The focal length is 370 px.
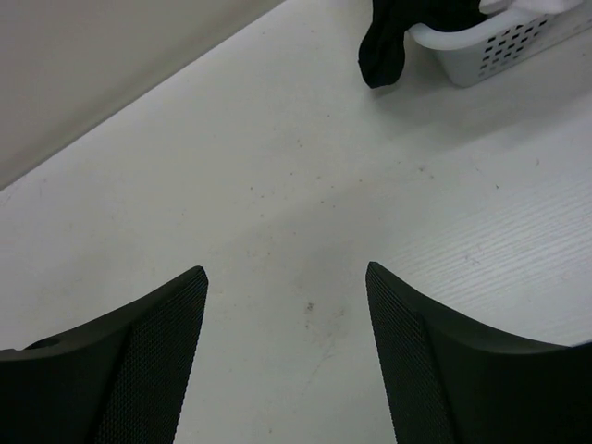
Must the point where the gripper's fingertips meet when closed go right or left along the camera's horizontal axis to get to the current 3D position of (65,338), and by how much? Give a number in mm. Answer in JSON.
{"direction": "left", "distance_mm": 46}

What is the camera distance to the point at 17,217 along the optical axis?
632mm

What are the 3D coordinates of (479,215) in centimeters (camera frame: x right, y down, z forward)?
(15.7, -0.9, 31.3)

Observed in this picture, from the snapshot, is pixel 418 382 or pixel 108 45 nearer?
pixel 418 382

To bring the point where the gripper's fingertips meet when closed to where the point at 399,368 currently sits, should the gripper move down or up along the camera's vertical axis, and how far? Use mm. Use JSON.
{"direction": "down", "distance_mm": 21}

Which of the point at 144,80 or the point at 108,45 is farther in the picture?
the point at 144,80

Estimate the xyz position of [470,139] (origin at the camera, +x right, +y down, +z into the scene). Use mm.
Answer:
(161, -80, 338)

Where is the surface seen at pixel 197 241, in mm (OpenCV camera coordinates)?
(-120, 20, 437)

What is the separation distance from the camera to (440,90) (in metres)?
0.37

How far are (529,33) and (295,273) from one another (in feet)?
0.94

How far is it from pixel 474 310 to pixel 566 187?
125 mm

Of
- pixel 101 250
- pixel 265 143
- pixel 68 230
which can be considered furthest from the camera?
pixel 68 230

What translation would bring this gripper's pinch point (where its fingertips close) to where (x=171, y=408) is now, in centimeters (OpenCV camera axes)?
(-3.2, 3.5, -4.2)

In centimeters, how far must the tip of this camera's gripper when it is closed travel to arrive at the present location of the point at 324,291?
20.8

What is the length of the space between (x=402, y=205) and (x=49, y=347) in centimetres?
31.4

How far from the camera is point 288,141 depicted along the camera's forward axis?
1.404 feet

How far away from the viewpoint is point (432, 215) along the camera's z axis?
1.082 ft

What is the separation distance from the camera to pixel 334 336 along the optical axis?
1.089 feet

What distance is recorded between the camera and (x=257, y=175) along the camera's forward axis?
431 millimetres

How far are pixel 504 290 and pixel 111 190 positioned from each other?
521mm

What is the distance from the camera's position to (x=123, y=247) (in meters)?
0.49

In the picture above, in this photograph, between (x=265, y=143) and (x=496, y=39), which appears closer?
(x=496, y=39)

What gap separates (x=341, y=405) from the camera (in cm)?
31.1

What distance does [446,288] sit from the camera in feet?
1.00

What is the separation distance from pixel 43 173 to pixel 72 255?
0.710 ft

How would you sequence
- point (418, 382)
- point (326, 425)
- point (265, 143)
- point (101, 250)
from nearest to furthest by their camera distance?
point (418, 382), point (326, 425), point (265, 143), point (101, 250)

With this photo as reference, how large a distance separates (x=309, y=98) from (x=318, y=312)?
0.823ft
